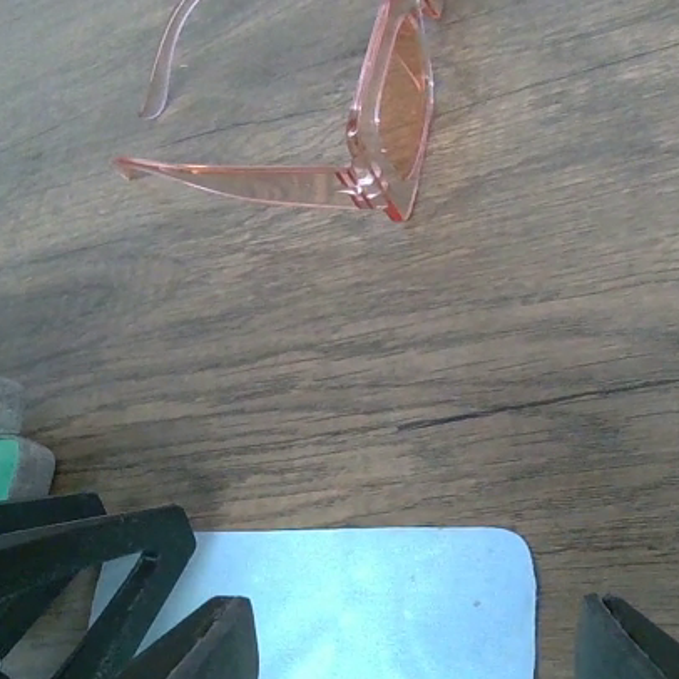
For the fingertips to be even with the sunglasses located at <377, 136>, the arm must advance 13 centimeters.
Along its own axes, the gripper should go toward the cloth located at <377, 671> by 1 centimeter to the left and 6 centimeters down.
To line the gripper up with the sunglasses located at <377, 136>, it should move 1 centimeter to the left and 6 centimeters up.
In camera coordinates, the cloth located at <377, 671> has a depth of 17 centimeters.
